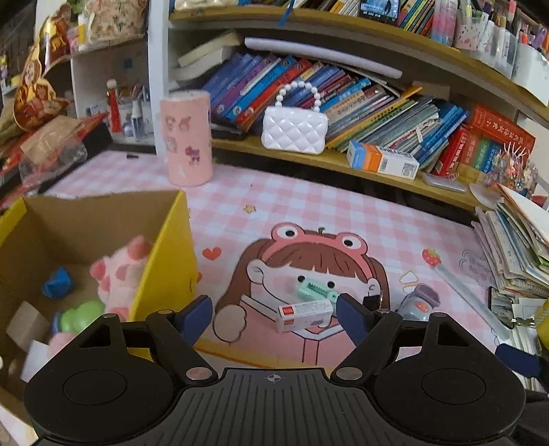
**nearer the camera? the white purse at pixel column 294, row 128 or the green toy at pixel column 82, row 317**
the green toy

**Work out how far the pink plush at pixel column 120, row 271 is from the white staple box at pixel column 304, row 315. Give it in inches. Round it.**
7 inches

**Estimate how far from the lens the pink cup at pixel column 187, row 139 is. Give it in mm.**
385 millimeters

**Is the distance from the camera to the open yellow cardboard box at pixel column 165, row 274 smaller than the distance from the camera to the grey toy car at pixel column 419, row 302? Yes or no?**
yes

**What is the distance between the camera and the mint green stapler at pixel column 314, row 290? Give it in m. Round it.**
0.28 meters

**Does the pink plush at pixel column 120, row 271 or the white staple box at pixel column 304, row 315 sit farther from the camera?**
the white staple box

